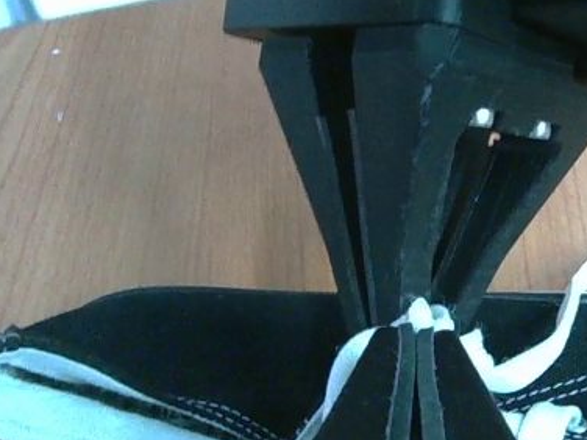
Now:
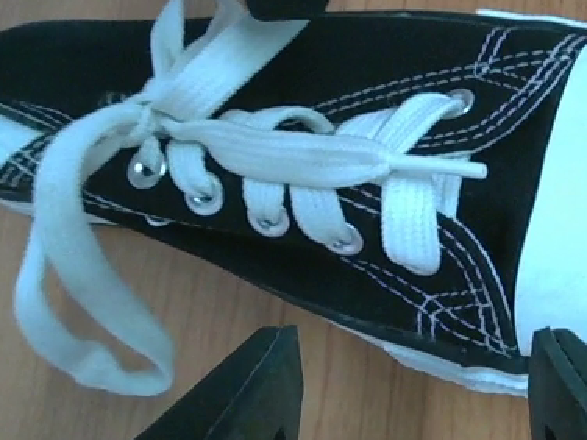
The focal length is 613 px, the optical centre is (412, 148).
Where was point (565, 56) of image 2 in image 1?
out of view
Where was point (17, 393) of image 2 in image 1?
out of view
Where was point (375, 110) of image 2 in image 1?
out of view
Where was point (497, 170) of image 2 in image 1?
out of view
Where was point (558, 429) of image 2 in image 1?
on the gripper
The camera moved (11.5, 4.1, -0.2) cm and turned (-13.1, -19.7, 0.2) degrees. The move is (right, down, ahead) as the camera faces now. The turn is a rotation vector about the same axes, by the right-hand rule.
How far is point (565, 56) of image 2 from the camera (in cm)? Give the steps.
In image 1: out of view, so can't triangulate
Depth by eye ≈ 13.4 cm
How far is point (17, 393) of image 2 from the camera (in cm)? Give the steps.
In image 1: out of view, so can't triangulate
Depth by eye ≈ 19.0 cm
